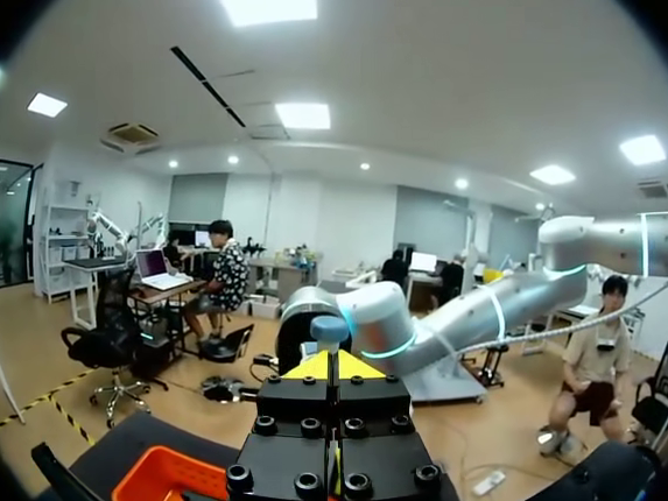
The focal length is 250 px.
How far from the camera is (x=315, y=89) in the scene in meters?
2.038

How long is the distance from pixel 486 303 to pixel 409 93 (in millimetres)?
2284

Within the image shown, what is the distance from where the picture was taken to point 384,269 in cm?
411.6

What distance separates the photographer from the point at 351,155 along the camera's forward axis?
361.0cm

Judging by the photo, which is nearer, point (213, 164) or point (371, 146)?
point (371, 146)

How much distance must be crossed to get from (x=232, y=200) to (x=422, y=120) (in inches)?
158.59

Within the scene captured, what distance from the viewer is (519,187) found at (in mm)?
3355

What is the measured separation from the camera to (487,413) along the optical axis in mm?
1374

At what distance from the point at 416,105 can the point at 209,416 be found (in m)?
3.179

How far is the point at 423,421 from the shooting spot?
1.377 metres

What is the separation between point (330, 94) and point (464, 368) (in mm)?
3021

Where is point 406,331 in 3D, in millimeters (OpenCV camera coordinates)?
(111, 123, 352)

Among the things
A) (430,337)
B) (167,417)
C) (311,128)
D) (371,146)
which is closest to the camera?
(430,337)

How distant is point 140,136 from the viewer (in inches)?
104.92

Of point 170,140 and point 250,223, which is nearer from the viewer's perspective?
point 170,140

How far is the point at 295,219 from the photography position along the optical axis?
4.855m

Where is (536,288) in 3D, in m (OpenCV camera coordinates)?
(0.357, 0.062, 0.324)

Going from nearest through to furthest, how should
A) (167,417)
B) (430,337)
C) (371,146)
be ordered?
(430,337) → (167,417) → (371,146)

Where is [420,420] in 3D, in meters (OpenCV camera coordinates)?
(0.627, 1.211, 1.395)

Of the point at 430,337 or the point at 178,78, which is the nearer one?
the point at 430,337

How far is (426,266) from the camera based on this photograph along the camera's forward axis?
15.950ft

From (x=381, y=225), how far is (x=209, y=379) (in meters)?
4.201

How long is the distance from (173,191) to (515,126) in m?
6.485
